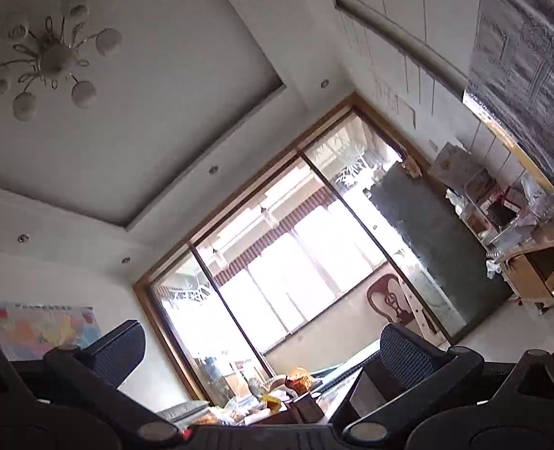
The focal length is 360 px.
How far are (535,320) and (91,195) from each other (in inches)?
126.29

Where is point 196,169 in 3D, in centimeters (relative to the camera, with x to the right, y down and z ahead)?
(-70.6, -49.3, 312.6)

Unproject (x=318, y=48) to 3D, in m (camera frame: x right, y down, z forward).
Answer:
(0.331, -1.377, 2.567)

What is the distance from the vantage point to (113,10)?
1666 mm

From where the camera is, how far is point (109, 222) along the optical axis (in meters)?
3.111

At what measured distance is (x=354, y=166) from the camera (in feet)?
11.431

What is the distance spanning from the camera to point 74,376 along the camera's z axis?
7.3 centimetres

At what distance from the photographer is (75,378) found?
0.072m

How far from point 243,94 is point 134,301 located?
246.7 centimetres

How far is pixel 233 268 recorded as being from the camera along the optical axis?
3924 mm

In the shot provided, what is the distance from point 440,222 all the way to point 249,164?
185.0cm

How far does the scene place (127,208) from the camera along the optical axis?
10.186 feet

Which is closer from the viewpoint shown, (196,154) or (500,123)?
(500,123)

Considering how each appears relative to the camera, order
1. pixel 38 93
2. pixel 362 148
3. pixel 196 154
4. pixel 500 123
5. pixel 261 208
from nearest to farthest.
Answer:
pixel 500 123, pixel 38 93, pixel 196 154, pixel 362 148, pixel 261 208

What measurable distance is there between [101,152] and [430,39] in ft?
7.560

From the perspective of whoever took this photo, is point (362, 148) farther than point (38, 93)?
Yes

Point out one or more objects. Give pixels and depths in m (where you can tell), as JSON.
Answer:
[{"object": "glass door", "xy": [298, 264]}, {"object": "ceiling lamp", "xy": [51, 56], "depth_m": 1.597}]

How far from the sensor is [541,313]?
1408 mm
